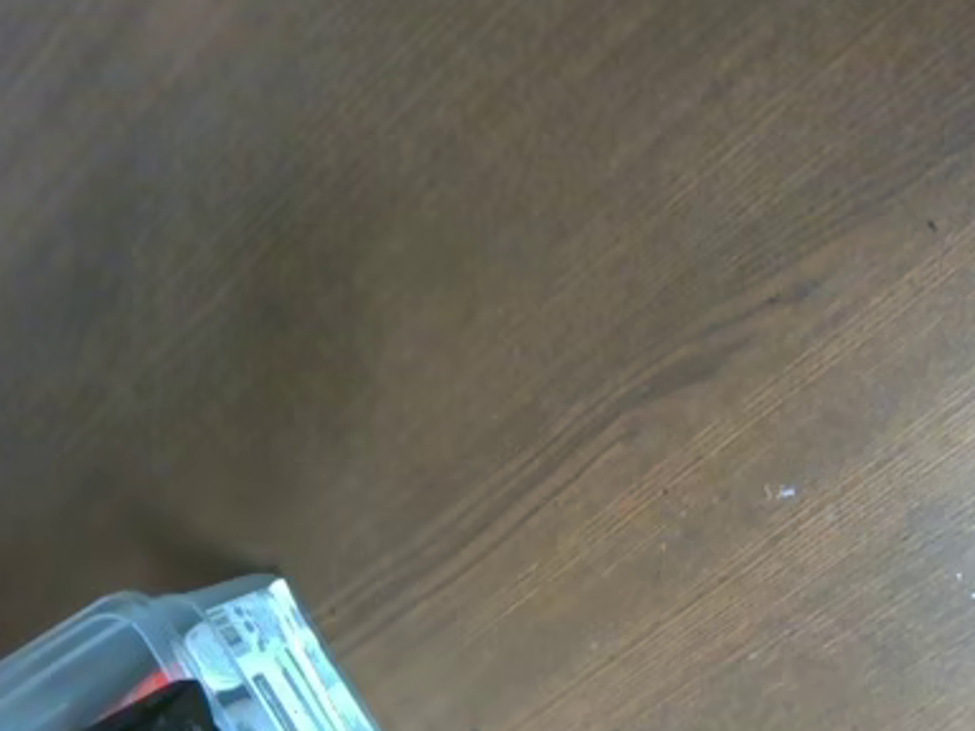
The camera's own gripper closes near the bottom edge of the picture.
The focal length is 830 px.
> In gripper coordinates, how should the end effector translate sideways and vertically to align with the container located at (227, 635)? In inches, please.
You'd move 6.3 in to the left and 5.8 in down.
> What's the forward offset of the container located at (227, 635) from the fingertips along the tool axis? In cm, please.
19.7 cm in the pointing direction.
